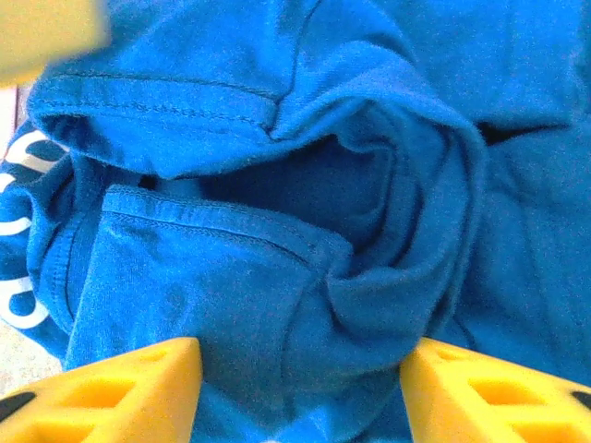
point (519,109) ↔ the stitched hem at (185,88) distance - 3.7 in
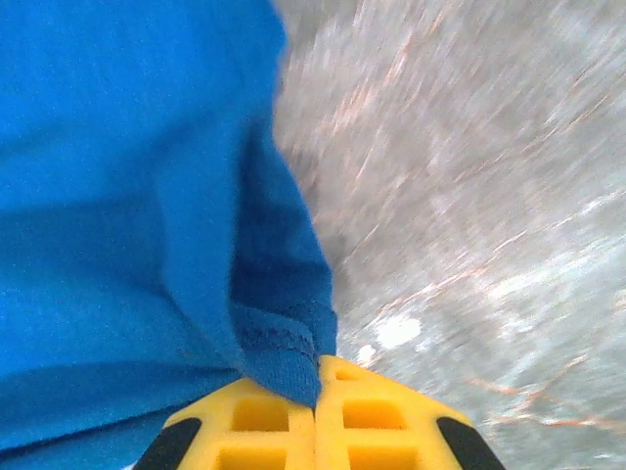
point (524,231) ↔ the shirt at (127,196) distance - 5.5 in
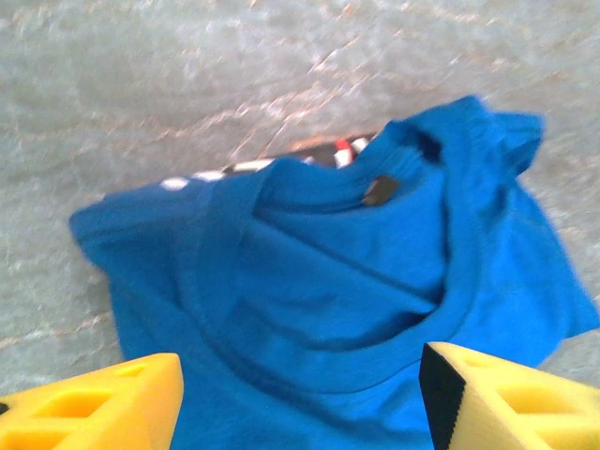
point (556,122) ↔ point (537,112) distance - 1.0 in
